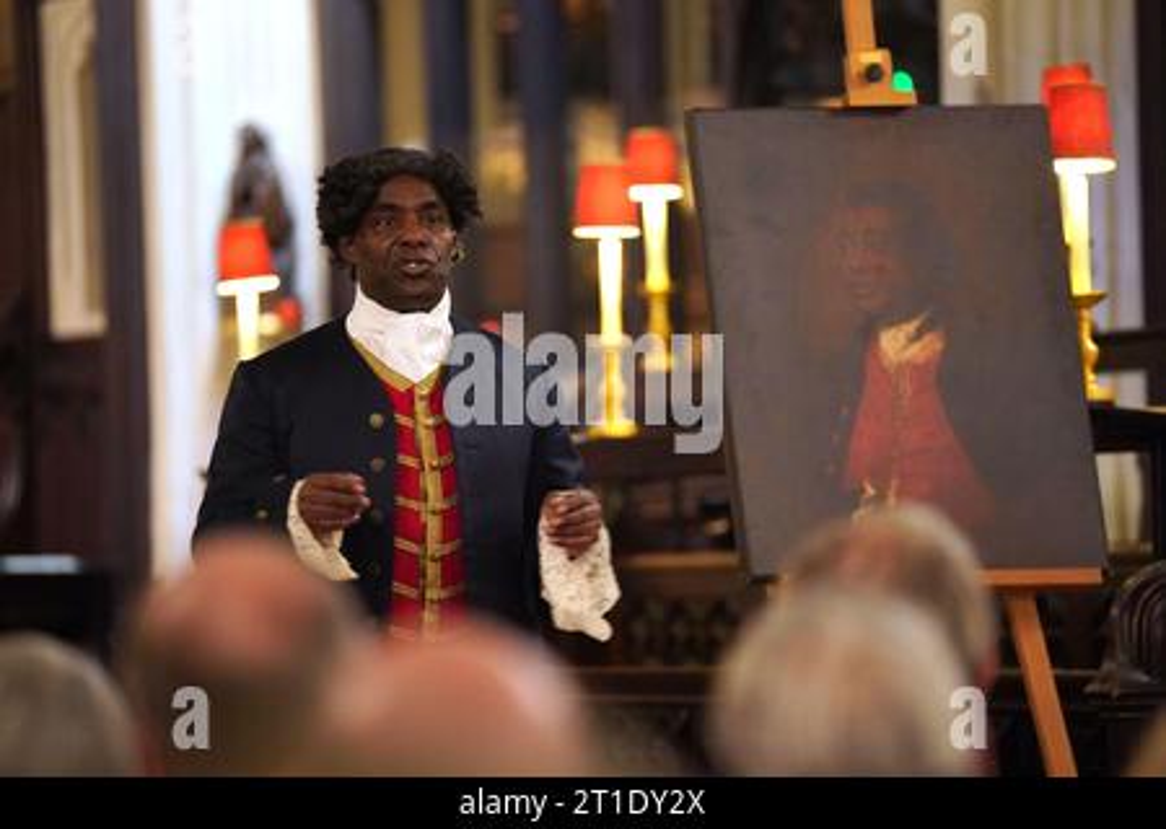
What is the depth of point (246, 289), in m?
13.21
